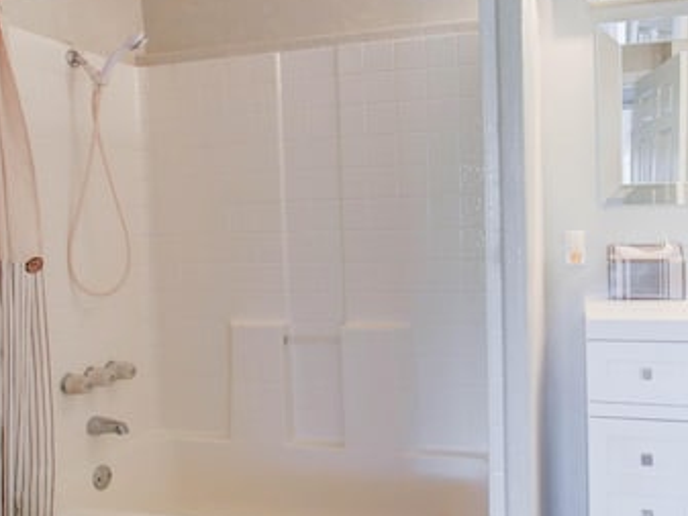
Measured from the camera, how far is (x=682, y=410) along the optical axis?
1669 mm

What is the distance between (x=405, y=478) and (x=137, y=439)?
3.35ft

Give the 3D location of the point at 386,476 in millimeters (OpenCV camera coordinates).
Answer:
(160, 785, 2210)

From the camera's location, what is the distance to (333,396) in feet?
7.50

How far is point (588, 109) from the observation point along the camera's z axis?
2.06m

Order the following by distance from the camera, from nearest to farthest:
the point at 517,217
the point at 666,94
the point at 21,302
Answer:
the point at 517,217, the point at 21,302, the point at 666,94

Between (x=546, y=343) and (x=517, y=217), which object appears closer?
(x=517, y=217)

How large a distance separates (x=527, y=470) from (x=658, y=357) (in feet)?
2.00

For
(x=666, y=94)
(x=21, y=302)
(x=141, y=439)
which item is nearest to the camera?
(x=21, y=302)

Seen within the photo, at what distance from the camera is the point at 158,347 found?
2443 mm

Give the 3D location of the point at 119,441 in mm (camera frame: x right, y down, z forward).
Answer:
(-815, 658, 2230)

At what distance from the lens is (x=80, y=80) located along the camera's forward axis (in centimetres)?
203

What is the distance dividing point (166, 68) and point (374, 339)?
136 centimetres

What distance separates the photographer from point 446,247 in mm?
2089

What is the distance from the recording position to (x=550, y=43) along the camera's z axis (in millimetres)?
2069

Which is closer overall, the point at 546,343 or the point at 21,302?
the point at 21,302

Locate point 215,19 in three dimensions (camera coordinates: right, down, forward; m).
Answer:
(-0.53, -0.99, 2.33)

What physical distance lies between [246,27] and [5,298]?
1.36 meters

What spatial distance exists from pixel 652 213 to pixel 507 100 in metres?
1.12

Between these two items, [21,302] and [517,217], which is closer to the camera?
[517,217]

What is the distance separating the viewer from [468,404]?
213 centimetres

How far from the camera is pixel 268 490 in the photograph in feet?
7.62

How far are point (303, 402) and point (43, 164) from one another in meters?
1.26
